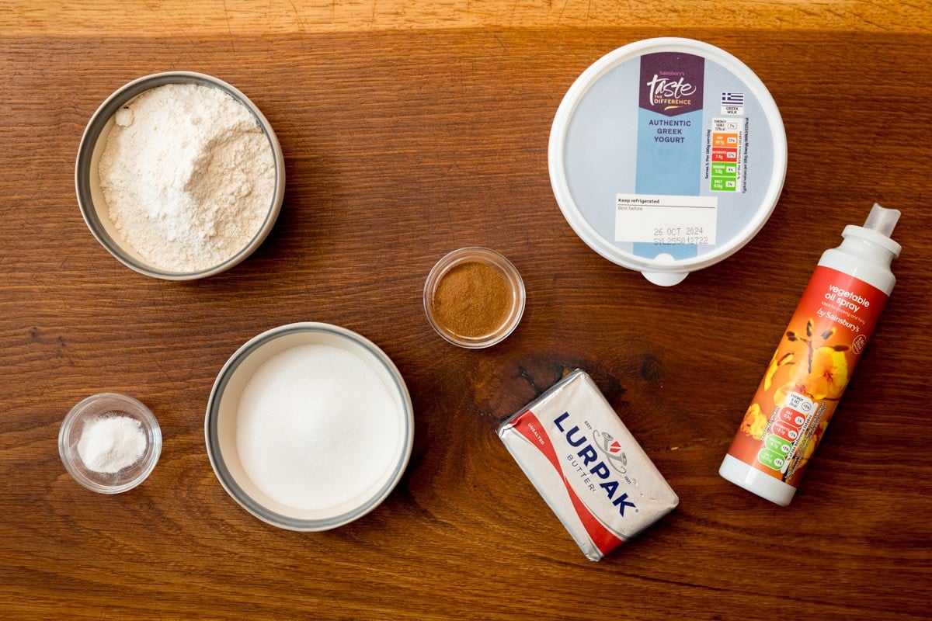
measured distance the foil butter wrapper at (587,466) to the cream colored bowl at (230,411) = 23 cm
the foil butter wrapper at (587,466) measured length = 11 cm
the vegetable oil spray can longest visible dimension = 19 cm
